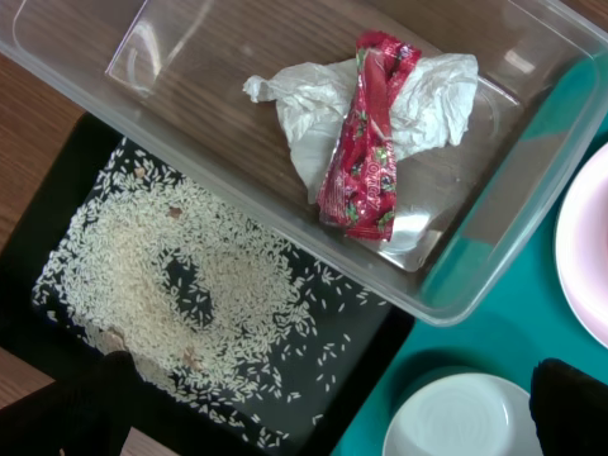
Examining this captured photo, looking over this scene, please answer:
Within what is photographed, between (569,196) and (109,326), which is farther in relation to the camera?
(109,326)

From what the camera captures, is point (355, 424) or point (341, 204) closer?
point (341, 204)

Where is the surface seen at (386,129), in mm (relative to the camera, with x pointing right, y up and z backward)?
(53, 62, -257)

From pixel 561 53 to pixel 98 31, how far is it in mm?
322

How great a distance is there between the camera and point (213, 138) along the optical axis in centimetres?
32.6

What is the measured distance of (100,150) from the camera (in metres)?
0.321

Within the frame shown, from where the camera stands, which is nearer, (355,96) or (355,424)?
(355,96)

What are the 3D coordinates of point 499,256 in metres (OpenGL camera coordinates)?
(0.107, -0.016, -0.217)

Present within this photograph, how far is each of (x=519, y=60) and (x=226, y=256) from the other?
26.9cm

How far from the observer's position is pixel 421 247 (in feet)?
1.036

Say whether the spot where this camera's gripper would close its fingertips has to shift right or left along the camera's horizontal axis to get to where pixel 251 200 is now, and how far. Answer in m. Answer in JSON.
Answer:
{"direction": "left", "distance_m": 0.036}

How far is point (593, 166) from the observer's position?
0.947ft

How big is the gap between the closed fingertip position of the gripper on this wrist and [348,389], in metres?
0.246

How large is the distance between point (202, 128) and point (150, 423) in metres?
0.231

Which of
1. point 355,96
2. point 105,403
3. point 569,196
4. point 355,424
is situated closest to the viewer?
point 105,403

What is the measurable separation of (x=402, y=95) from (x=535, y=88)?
12.3 centimetres

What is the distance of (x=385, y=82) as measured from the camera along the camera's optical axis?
0.259m

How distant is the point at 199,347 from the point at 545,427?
283mm

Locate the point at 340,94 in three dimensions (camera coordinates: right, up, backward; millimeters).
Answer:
(23, 85, -260)

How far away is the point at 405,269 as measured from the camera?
12.50 inches

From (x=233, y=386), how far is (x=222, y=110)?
0.711ft

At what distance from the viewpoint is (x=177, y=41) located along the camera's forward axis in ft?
1.067

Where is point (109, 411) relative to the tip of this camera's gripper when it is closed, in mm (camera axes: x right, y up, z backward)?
(-47, -3, 8)

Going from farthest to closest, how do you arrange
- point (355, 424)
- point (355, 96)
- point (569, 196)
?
point (355, 424), point (569, 196), point (355, 96)

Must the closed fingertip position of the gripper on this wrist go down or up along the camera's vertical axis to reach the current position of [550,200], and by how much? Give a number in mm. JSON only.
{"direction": "up", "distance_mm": 49}

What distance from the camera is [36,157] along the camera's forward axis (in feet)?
1.106

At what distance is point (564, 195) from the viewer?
0.300 metres
